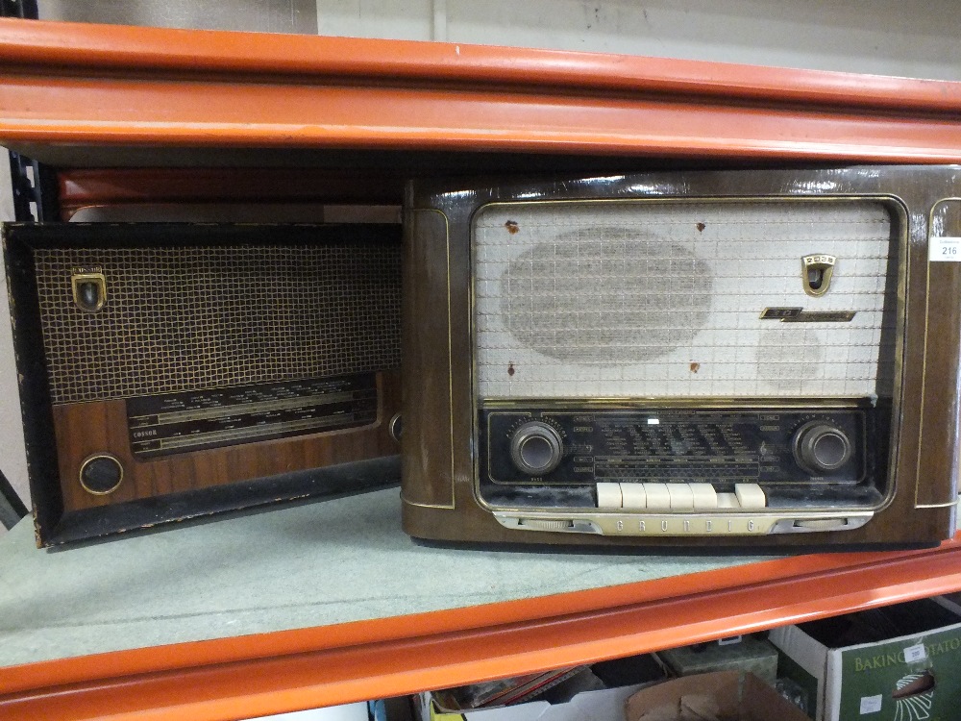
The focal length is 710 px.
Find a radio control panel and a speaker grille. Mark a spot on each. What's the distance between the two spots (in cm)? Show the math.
Radio control panel: at (683, 467), depth ≈ 76.8 cm
Speaker grille: at (680, 298), depth ≈ 75.2 cm
Difference in the image plane ≈ 18.2 cm
Depth difference = 76.8 - 75.2 = 1.6 cm
Total distance = √(difference in the image plane² + depth difference²) = √(18.2² + 1.6²) = 18.3 cm
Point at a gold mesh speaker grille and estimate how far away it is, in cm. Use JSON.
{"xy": [216, 315], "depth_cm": 82.1}
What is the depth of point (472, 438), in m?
0.76
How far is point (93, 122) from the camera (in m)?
0.57
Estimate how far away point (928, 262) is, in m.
0.73
